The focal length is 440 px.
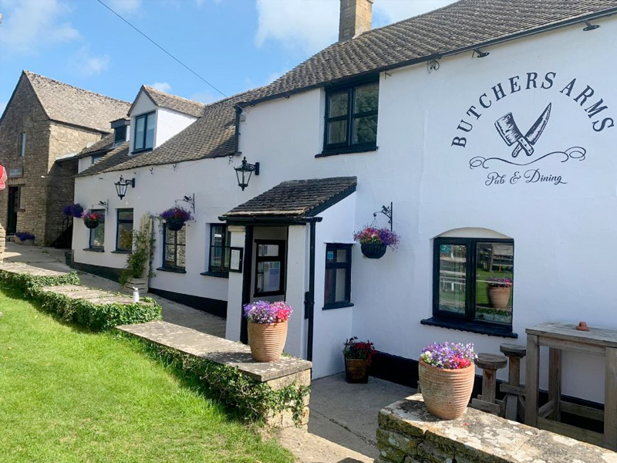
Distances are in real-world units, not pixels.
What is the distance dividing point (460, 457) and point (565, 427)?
3291mm

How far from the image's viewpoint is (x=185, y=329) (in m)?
6.76

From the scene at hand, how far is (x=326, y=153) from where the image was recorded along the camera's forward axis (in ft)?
31.6

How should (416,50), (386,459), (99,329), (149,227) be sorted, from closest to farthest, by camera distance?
(386,459)
(99,329)
(416,50)
(149,227)

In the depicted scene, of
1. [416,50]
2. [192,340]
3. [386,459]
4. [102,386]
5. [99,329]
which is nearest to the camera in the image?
[386,459]

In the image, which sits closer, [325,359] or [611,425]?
[611,425]

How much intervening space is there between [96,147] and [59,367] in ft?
54.4

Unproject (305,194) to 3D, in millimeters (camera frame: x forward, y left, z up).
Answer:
(8977, 55, 763)

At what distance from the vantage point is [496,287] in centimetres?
730

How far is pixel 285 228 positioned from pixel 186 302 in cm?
469

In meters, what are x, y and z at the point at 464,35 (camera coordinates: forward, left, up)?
(8.42, -2.99, 3.74)

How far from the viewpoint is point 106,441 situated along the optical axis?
12.6ft

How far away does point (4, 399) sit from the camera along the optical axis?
440cm

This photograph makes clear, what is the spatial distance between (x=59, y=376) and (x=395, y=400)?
4.99 m

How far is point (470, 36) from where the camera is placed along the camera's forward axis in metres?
8.20

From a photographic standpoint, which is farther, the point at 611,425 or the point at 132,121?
the point at 132,121

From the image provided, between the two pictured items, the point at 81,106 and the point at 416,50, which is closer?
the point at 416,50

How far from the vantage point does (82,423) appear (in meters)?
4.12

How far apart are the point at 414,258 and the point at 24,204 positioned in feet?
72.3

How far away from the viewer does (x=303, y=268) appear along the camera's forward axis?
806 cm

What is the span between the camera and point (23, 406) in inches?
169

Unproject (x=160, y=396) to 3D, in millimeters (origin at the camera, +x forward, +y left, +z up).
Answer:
(4758, 1596, -1779)

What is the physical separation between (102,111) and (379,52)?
18978 millimetres
